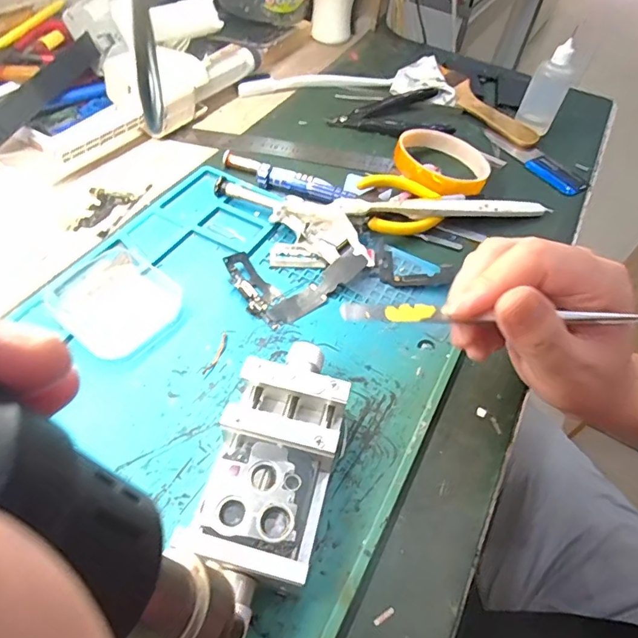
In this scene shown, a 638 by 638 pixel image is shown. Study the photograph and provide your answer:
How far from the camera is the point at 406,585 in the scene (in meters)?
0.222

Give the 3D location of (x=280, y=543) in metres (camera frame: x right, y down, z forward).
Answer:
(-0.017, 0.096, 0.205)

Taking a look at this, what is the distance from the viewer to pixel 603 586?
0.438 meters

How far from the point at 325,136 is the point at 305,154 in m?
0.040

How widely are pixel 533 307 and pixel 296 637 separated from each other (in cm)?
16.9

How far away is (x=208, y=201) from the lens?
37.1 cm

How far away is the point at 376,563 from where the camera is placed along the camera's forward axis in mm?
225

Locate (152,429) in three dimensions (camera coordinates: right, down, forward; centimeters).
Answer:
(-8.9, 5.9, 25.5)

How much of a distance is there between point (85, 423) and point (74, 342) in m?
0.051

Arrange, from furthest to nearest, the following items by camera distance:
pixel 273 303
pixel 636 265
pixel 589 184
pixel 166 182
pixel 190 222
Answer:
pixel 636 265, pixel 589 184, pixel 166 182, pixel 190 222, pixel 273 303

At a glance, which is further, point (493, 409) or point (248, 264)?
point (248, 264)

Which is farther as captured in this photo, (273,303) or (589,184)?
(589,184)

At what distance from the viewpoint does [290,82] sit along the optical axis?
493 millimetres

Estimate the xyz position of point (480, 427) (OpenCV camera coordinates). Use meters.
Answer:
(0.092, 0.062, 0.275)

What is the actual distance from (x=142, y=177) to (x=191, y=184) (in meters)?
0.042

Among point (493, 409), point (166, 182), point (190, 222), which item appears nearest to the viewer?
point (493, 409)

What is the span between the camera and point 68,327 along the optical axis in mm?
278

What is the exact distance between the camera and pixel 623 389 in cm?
24.0

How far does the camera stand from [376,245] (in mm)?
354

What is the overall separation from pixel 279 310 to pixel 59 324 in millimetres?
130

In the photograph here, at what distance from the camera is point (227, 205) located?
1.211 feet

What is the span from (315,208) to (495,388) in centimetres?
17.3

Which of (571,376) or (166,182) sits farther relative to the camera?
(166,182)
